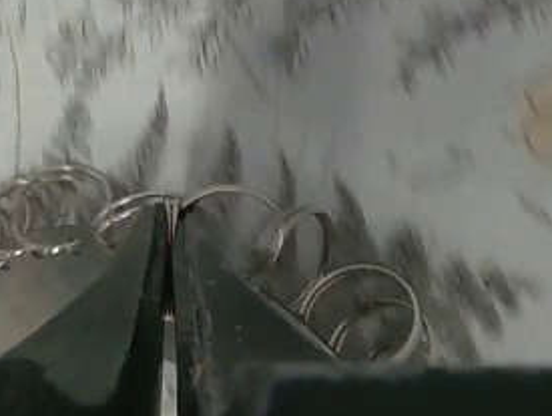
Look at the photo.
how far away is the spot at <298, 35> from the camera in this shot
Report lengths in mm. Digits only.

155

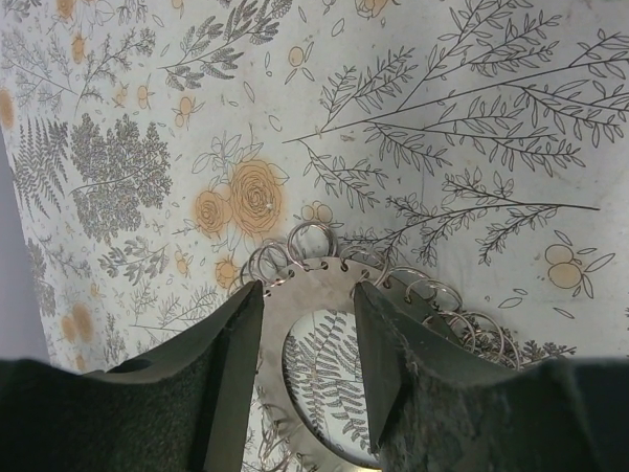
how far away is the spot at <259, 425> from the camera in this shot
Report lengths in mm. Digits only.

262

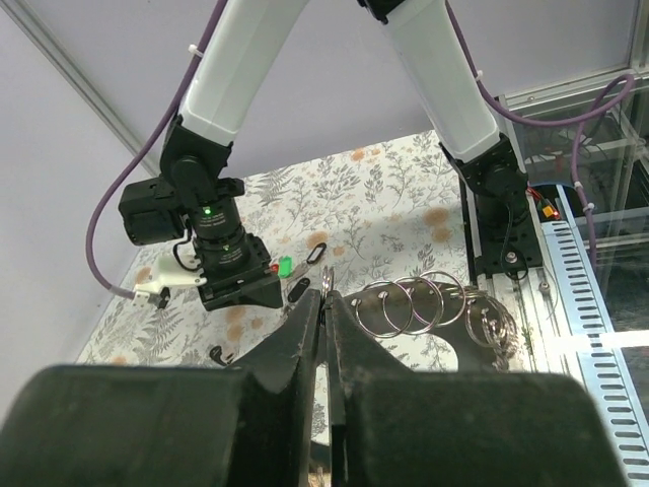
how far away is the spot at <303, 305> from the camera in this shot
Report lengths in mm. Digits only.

125

